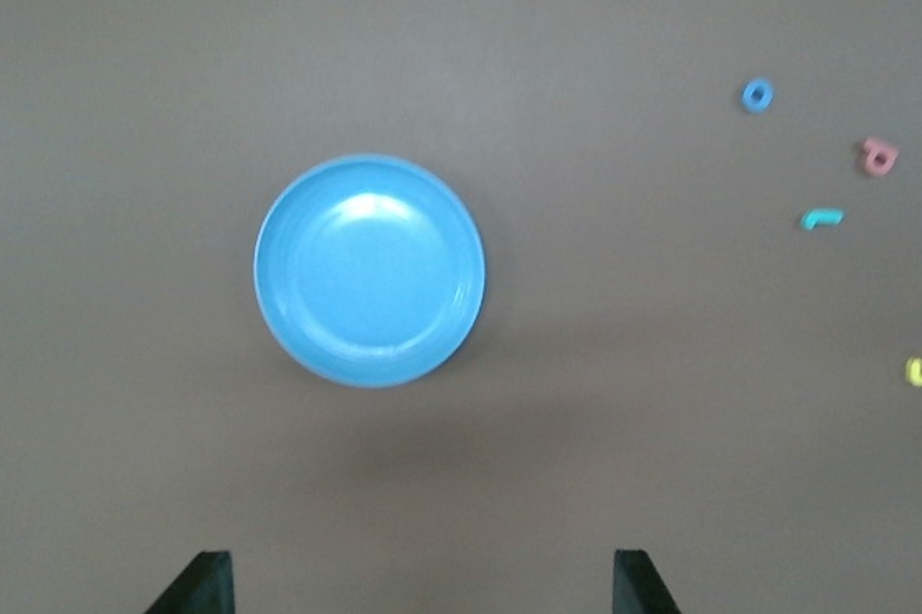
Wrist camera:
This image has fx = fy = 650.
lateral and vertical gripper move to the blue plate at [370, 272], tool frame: Left by 3 inches, up by 3 inches.
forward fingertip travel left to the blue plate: 16 inches.
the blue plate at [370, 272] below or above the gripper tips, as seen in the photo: Above.
